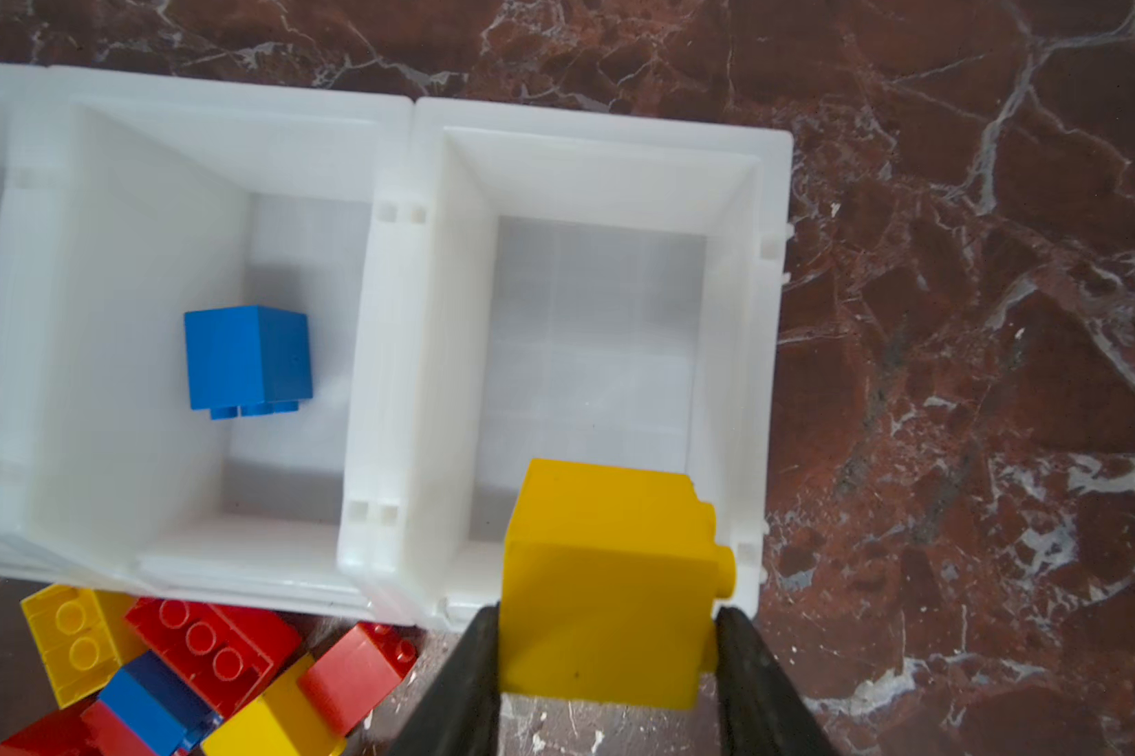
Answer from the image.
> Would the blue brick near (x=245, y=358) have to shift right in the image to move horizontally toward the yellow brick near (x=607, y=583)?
Yes.
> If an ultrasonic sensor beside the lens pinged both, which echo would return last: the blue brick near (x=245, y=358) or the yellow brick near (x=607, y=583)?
The blue brick.
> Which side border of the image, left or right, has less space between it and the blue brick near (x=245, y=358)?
Left.
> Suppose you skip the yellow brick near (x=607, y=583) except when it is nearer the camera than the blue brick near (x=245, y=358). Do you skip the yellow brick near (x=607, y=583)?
No.
